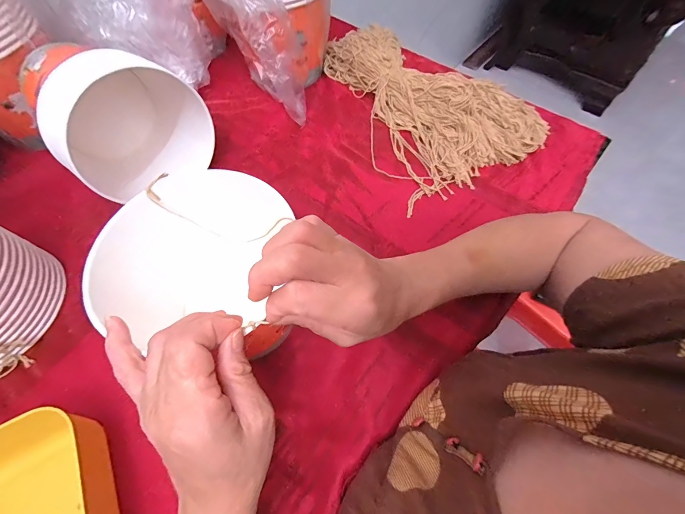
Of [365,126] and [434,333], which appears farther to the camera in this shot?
[365,126]

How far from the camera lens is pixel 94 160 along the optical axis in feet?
1.42

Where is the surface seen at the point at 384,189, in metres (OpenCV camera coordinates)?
(0.060, -0.097, 0.443)

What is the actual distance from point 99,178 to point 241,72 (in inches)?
12.15

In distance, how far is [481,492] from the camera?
184 mm

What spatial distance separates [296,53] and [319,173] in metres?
0.19

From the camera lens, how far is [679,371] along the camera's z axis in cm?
17.6

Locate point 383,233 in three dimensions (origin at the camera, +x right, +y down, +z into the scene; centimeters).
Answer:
(5.4, -3.1, 40.9)

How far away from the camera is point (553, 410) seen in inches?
7.75

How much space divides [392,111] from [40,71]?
46.1 centimetres

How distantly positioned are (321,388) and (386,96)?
45.0 centimetres

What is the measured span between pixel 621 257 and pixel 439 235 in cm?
18.3

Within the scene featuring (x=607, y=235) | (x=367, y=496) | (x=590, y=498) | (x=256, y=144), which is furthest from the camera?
(x=256, y=144)

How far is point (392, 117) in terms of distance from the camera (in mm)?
506

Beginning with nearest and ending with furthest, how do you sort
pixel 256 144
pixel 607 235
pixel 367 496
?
pixel 367 496
pixel 607 235
pixel 256 144

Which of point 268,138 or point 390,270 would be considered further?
point 268,138

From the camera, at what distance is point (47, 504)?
0.28 metres

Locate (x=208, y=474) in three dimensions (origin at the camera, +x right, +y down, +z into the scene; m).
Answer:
(-0.072, 0.116, 0.167)

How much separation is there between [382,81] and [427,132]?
0.396ft

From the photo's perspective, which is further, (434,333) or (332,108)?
(332,108)

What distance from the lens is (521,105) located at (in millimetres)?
481

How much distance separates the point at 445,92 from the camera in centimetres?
47.6

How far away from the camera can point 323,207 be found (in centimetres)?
42.5
